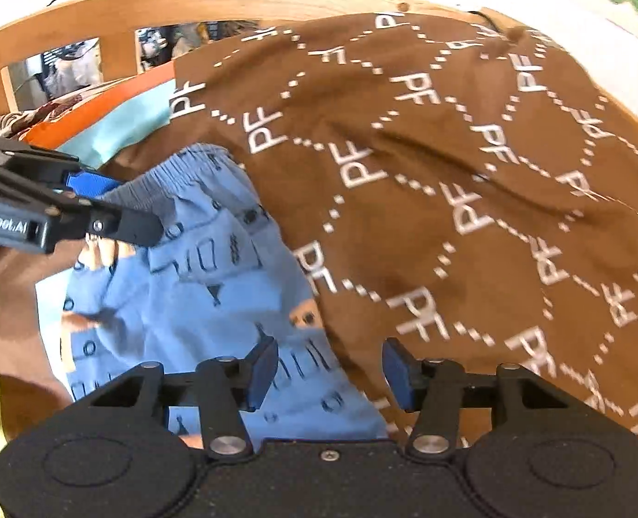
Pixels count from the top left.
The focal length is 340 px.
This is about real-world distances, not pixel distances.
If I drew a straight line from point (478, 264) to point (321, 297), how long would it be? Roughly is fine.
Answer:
4 in
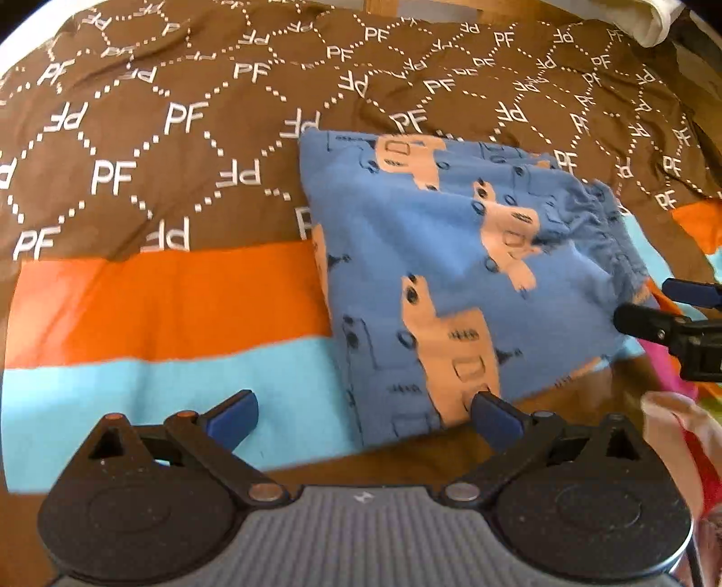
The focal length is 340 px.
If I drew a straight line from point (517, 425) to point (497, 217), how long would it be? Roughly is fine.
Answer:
6 in
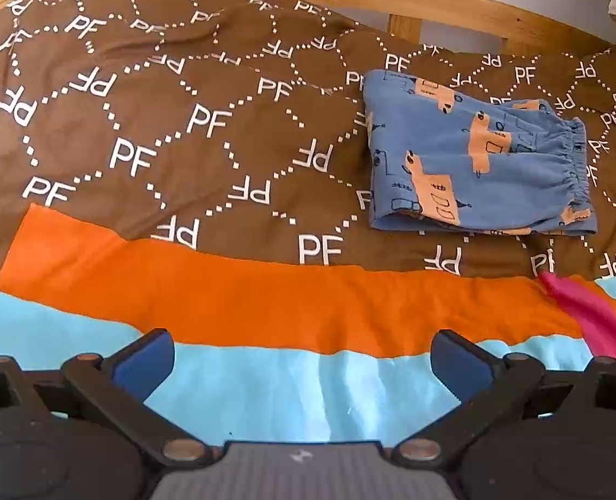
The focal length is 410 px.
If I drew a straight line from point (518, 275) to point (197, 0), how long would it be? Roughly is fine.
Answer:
18 in
